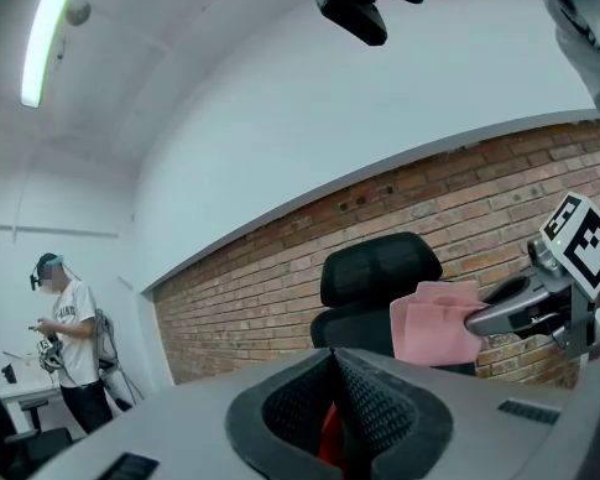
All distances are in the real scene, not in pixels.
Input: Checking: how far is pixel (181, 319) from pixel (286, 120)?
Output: 173 centimeters
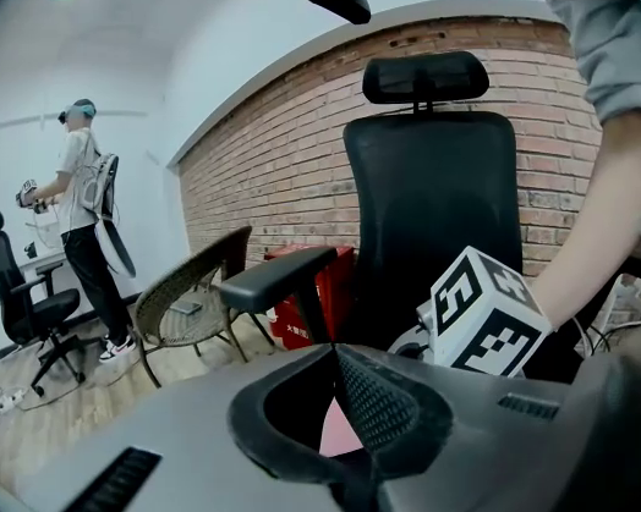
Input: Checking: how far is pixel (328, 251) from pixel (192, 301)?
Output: 74 centimeters
